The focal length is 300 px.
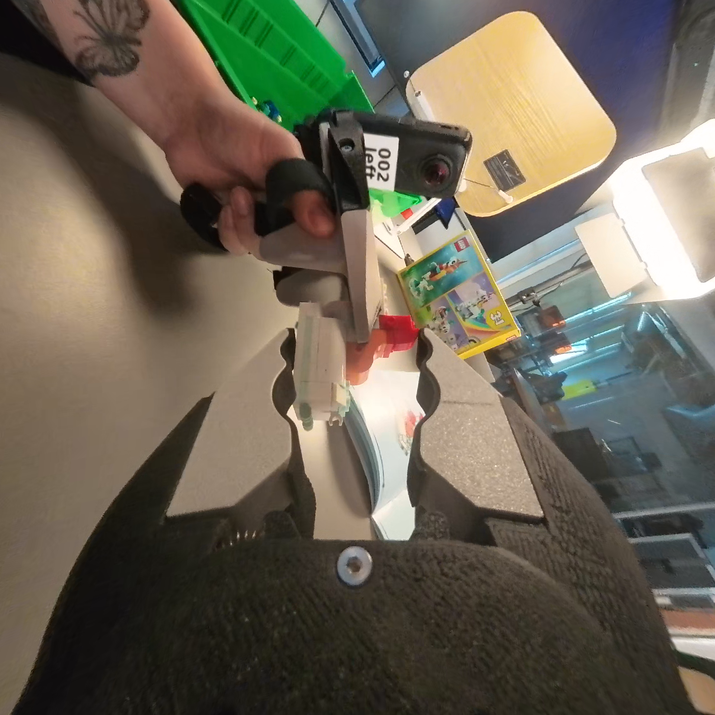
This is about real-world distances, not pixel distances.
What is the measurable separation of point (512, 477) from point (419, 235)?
13.413 ft

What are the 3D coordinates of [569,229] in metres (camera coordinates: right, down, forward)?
(3.077, -1.854, 4.360)

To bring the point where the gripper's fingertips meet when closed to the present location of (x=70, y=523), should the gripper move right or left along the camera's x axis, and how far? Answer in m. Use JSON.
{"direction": "left", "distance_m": 0.105}

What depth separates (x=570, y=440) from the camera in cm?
277.6

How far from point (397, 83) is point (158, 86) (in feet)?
4.772

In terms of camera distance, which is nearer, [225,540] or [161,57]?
[225,540]

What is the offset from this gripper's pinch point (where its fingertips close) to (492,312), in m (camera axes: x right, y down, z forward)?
(0.206, -0.055, 0.302)

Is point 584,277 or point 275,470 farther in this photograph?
point 584,277

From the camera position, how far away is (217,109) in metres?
0.166

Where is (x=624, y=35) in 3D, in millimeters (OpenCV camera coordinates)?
(1062, -1278, 1193)

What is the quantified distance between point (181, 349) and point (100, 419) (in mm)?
53

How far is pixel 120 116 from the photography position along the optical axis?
203mm

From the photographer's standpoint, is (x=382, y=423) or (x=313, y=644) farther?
(x=382, y=423)

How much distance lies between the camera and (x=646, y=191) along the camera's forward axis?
0.420 m

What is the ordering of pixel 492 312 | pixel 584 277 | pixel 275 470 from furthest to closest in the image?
pixel 584 277 → pixel 492 312 → pixel 275 470

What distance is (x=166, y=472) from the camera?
0.229 ft

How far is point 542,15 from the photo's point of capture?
1109 mm

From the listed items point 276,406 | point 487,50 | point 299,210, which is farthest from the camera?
point 487,50

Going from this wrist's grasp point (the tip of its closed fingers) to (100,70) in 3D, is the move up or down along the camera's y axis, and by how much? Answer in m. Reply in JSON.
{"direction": "up", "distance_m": 0.142}

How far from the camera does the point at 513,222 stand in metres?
1.955

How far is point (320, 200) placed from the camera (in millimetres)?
151

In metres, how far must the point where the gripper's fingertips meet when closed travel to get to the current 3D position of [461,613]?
0.121

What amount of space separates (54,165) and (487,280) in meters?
0.476

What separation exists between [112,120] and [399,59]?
4.642 ft

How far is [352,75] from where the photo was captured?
1.453ft

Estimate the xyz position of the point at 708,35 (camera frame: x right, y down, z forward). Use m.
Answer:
(1.322, -1.214, 1.130)

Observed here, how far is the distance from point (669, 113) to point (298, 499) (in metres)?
2.329
